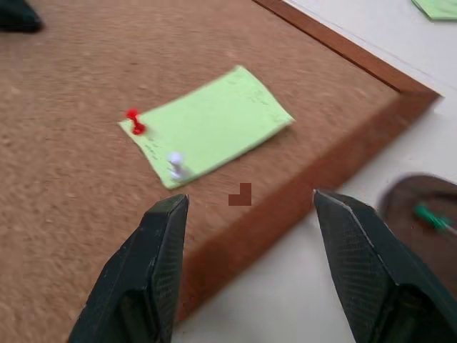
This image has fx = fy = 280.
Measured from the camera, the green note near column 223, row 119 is 15.9cm away.
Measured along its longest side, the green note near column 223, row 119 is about 8.3cm.
